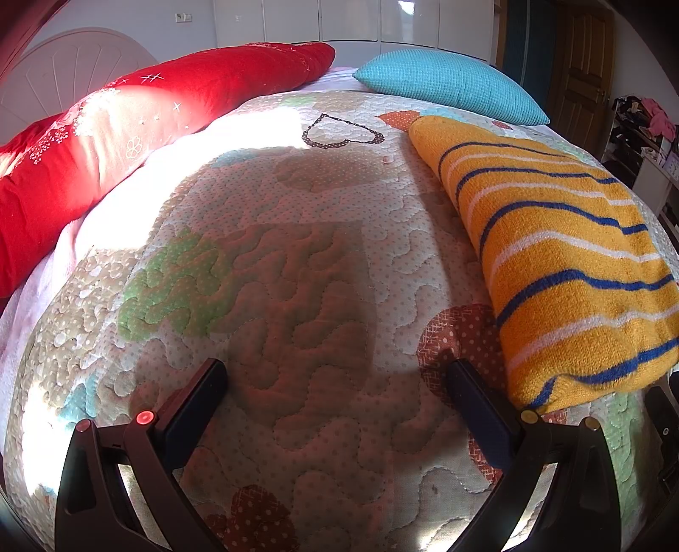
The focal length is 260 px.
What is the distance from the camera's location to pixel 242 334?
0.389ft

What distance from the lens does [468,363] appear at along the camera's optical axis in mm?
95

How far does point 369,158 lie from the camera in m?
0.239

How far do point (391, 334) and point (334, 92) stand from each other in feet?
1.712

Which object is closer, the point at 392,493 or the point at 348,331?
the point at 392,493

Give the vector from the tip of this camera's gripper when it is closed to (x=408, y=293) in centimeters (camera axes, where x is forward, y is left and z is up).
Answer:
(0.1, -3.7, 3.0)

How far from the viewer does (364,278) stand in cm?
13.8

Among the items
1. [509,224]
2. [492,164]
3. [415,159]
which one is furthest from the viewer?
[415,159]

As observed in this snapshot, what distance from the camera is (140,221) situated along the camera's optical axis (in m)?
0.185

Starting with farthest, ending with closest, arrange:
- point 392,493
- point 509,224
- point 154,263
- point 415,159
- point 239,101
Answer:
point 239,101
point 415,159
point 154,263
point 509,224
point 392,493

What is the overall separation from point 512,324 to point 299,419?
0.303ft

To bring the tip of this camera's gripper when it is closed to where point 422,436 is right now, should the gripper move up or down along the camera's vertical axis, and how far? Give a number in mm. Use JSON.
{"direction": "down", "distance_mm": 25}

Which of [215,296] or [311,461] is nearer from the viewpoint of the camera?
[311,461]

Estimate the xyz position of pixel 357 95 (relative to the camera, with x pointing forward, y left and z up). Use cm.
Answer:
(39.8, -3.9, 35.7)

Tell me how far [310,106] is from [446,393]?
1.462 feet

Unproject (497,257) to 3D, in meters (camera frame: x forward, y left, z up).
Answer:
(0.101, -0.072, 0.012)

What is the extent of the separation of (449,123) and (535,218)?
0.573 ft

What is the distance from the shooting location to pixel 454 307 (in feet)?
0.408

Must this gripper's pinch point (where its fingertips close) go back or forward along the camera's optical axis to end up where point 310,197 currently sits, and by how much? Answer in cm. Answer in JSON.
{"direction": "forward", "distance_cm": 6.1}

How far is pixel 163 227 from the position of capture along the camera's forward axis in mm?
175

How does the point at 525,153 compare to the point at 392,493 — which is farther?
the point at 525,153

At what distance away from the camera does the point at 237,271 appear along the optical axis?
144mm

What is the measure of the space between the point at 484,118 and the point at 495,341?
0.460m

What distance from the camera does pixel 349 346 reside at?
0.114 metres

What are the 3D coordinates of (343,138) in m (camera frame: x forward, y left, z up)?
(0.284, -0.008, 0.178)

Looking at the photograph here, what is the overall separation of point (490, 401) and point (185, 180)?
30.1 cm

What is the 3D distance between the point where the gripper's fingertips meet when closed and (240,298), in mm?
58
